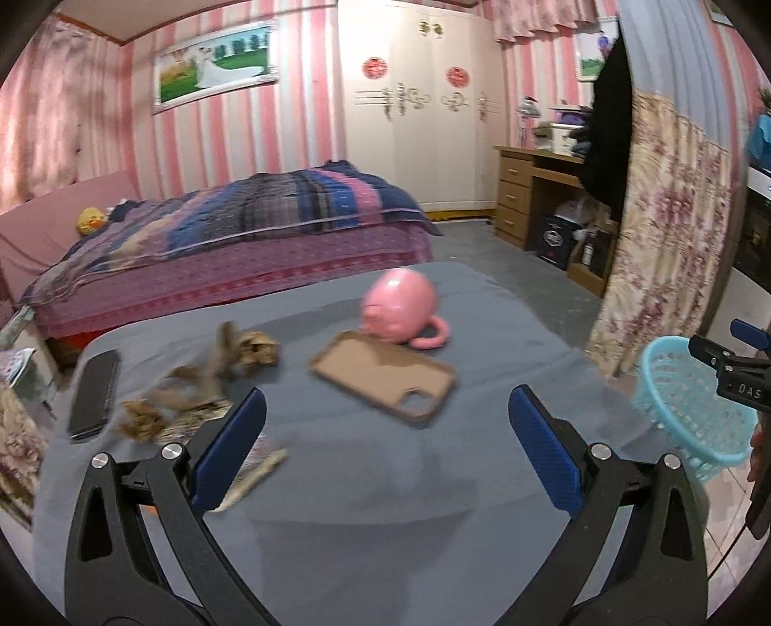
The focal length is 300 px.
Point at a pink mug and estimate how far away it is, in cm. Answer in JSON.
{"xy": [400, 305], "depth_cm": 32.3}
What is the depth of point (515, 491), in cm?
18.3
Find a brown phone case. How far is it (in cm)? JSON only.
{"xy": [384, 372], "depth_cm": 30.7}
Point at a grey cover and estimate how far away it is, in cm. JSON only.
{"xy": [381, 520], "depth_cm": 17.4}
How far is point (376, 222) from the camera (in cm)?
106.2
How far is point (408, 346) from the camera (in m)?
0.342
